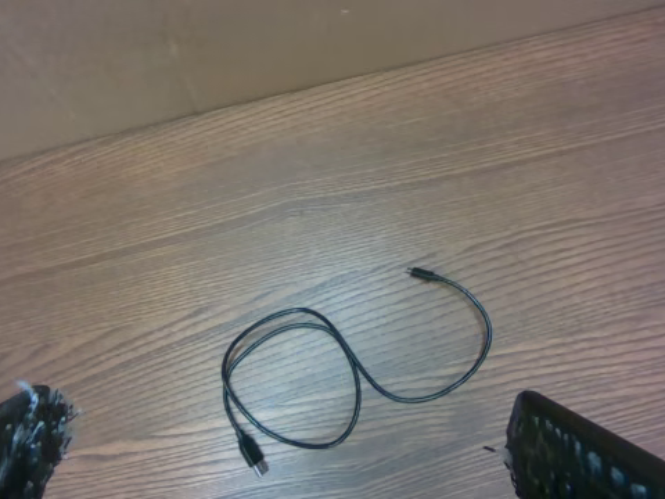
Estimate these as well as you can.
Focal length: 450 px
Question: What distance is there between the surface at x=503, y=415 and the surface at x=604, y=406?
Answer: approx. 100 mm

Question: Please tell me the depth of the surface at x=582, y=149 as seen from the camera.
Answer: approx. 561 mm

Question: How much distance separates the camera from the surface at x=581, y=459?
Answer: approx. 76 mm

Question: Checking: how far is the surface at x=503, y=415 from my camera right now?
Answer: approx. 465 mm

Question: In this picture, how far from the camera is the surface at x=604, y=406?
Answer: approx. 469 mm

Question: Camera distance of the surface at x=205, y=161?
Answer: approx. 553 mm

